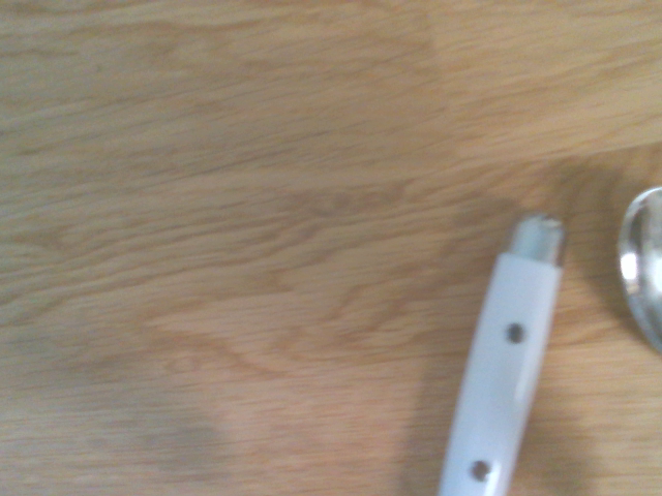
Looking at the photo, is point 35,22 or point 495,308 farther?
point 35,22

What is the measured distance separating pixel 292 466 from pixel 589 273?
96 mm

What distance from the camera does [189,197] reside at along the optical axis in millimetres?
182

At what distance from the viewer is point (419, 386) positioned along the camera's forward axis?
0.172 m

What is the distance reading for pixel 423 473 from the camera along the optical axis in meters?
0.170

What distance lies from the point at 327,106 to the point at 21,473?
137mm

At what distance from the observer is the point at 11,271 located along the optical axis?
185 millimetres

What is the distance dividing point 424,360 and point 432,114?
2.72 inches

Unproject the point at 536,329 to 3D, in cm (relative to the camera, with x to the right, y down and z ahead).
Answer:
(5.1, 2.2, 15.7)

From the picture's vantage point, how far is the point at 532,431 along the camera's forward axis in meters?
0.168

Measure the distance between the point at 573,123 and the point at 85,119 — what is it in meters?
0.140

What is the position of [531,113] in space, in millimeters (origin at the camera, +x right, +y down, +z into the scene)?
(55, -36, 175)

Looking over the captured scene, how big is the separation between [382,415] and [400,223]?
0.175 ft

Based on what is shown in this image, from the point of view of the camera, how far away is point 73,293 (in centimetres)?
18.3

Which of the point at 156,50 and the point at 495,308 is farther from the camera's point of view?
the point at 156,50

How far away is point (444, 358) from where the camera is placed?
17.2 cm

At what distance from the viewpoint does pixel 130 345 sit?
18.0 centimetres

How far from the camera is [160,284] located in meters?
0.181

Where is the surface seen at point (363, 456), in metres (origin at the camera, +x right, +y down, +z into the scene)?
(0.009, 0.059, 0.172)

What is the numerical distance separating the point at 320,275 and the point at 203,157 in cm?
4.9
